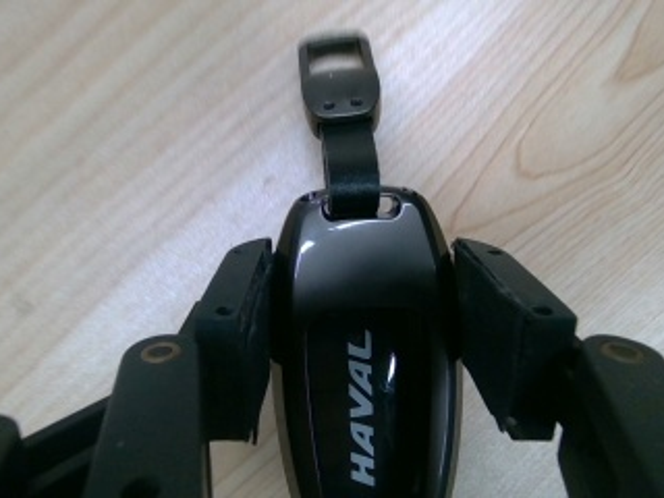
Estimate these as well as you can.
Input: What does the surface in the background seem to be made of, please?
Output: Light wood or wood-look laminate
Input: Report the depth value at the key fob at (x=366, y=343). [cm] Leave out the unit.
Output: 9.2
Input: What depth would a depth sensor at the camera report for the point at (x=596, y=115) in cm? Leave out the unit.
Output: 13.9
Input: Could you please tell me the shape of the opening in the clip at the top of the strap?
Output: Roughly rectangular
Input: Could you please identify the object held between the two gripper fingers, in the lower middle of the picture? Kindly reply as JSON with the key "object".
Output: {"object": "car key fob"}
